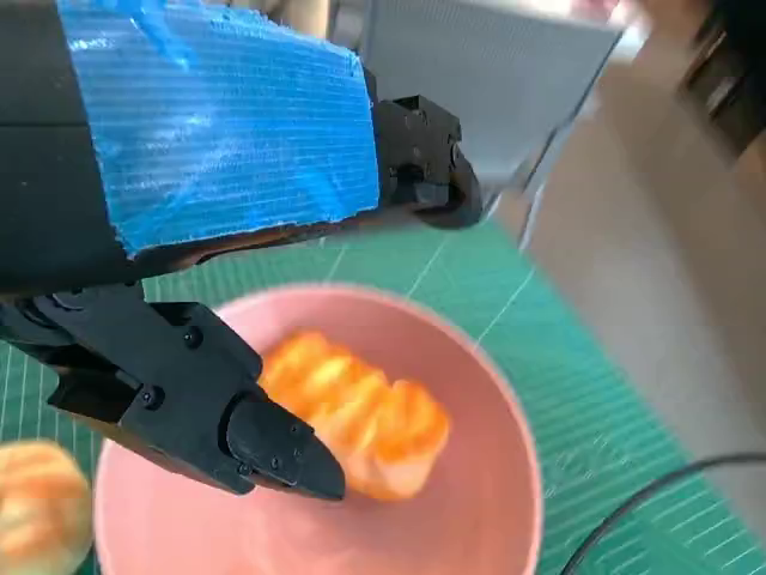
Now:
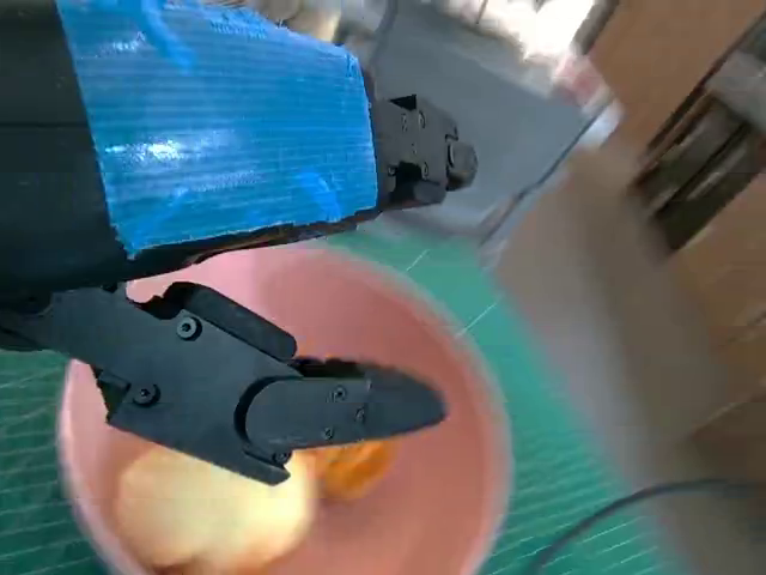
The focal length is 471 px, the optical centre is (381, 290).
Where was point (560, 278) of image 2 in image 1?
[612, 206]
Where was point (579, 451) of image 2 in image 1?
[635, 420]
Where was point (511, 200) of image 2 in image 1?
[542, 143]
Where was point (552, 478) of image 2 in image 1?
[607, 455]
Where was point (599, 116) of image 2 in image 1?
[627, 29]
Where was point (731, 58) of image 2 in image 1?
out of view
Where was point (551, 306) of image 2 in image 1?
[605, 238]
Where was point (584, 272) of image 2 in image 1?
[638, 195]
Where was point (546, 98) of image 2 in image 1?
[562, 28]
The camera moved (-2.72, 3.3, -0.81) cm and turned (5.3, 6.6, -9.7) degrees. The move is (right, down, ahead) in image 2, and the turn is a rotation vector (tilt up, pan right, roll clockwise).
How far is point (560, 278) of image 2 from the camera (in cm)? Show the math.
In image 1: (612, 206)
Lens distortion: small
Without the rotation = (612, 206) rotated by (-5.3, -6.6, 9.7) degrees = (553, 286)
Disparity in y = 286 - 278 = 8 px, too small to triangulate
Depth ~ 185.9 cm
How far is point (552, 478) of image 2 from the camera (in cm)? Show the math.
In image 1: (607, 455)
Lens distortion: small
Without the rotation = (607, 455) rotated by (-5.3, -6.6, 9.7) degrees = (517, 529)
Disparity in y = 529 - 478 = 51 px
Pixels from centre = 529 - 290 = 239 px
Depth = (focal length * move down - pixels from centre * move ahead) / disparity = (471 * 3.3 - 239 * (-0.81)) / 51 = (1554.3 - (-193.59)) / 51 = 1747.89 / 51 = 34.3 cm
